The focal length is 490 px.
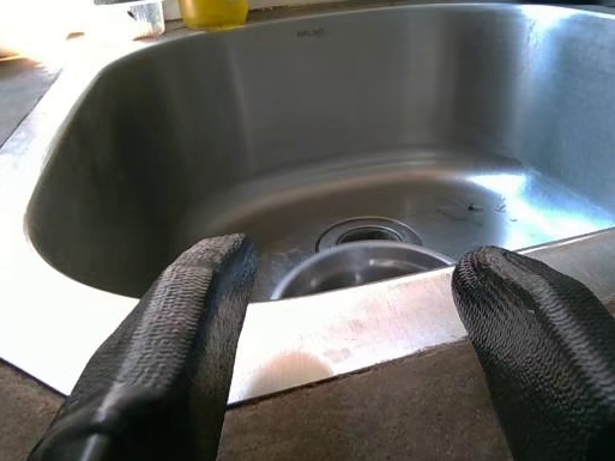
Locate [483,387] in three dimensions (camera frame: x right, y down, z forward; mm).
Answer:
(34, 30, 93)

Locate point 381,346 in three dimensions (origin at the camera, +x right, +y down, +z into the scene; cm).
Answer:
(1.6, 2.5, 10.4)

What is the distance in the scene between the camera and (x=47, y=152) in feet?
0.756

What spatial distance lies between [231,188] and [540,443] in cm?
48.2

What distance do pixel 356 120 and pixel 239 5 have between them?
17.8cm

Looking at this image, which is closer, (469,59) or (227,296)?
(227,296)

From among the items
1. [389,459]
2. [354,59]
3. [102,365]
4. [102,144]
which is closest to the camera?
[102,365]

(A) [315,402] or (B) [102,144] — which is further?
(B) [102,144]

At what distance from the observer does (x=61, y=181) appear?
0.232 meters

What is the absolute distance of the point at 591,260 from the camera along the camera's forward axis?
123 millimetres

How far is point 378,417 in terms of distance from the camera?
9.1 centimetres

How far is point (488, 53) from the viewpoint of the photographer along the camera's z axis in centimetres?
50.2

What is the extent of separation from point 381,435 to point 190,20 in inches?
18.88

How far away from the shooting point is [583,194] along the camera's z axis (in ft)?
1.512

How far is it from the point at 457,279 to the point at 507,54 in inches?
18.32

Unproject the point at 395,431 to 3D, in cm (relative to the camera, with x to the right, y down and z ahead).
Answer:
(1.6, 3.6, 8.8)

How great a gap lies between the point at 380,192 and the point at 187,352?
0.515m

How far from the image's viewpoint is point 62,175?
23.6cm

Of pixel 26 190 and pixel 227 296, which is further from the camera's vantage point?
pixel 26 190

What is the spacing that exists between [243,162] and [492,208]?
0.277m

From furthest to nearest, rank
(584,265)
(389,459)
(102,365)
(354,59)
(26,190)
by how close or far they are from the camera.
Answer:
(354,59) → (26,190) → (584,265) → (389,459) → (102,365)

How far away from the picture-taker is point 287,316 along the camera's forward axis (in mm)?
115

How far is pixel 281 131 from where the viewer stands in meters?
0.545
